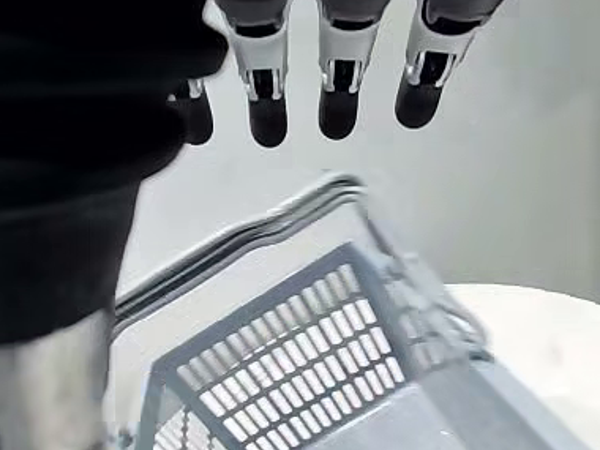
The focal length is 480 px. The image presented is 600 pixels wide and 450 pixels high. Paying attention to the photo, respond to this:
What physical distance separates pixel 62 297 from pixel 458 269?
0.871 m

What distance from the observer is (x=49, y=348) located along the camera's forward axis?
0.063 meters

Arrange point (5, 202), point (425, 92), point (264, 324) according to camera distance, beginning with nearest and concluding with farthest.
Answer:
point (5, 202)
point (425, 92)
point (264, 324)

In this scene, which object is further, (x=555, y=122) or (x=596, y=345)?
(x=555, y=122)

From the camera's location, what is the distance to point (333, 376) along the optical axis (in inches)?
22.00

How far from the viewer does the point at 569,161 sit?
0.838 meters

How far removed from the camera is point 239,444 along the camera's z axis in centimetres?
55.1

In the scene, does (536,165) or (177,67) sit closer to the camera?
(177,67)

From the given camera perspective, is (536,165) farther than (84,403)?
Yes

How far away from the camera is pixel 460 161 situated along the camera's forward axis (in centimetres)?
80.9

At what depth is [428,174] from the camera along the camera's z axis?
0.809 metres

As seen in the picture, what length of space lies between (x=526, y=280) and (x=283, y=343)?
559 mm

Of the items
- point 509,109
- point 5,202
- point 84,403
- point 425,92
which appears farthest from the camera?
point 509,109

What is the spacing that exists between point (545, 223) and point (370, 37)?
2.680 feet

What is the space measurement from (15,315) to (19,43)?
3.4cm

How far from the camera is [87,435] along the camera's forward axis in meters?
0.073

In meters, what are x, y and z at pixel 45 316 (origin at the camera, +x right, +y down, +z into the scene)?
(-0.034, 0.012, 0.061)

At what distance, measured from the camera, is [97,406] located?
7.4 cm

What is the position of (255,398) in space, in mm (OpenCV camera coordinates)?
(-52, 196, 543)

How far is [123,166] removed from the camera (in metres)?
0.058

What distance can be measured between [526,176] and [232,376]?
0.598 m

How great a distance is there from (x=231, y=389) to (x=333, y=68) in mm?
448

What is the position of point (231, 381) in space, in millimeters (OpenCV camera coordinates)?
(-78, 175, 535)
